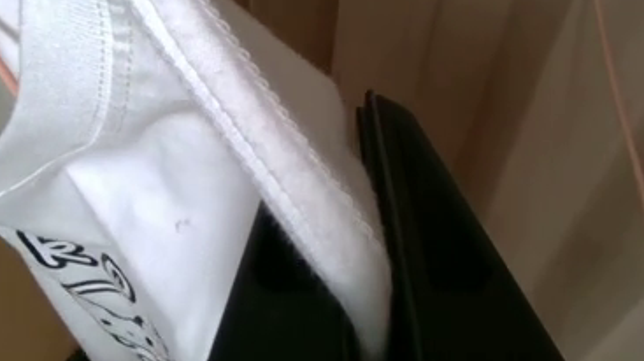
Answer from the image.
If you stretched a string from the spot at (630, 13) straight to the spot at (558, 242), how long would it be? roughly 348 millimetres
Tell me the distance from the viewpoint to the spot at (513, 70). roughly 602 millimetres
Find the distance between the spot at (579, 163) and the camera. roughly 636 millimetres
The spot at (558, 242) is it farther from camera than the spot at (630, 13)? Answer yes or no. yes
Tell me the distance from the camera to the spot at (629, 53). roughly 513 millimetres
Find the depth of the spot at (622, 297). roughly 709 millimetres
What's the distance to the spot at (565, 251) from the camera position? roughly 744 millimetres
